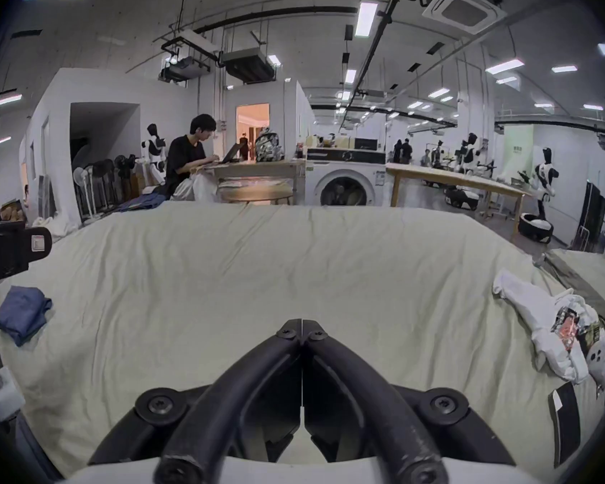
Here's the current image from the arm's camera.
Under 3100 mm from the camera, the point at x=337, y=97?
no
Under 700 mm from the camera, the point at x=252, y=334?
yes
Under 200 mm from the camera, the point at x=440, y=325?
no
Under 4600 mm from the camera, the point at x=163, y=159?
yes
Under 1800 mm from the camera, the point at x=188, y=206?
yes
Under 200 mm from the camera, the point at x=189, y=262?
no
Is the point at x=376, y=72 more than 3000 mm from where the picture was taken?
yes
